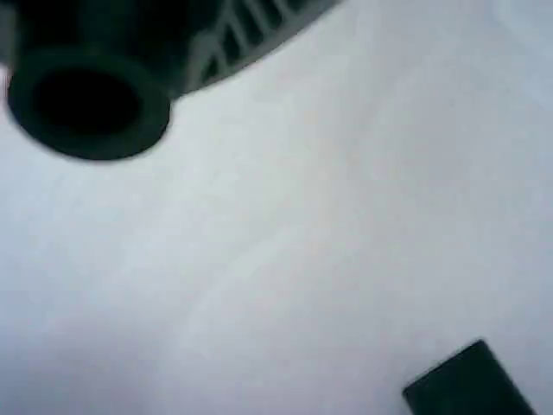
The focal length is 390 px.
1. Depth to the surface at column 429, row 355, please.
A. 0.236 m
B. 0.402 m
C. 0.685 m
A.
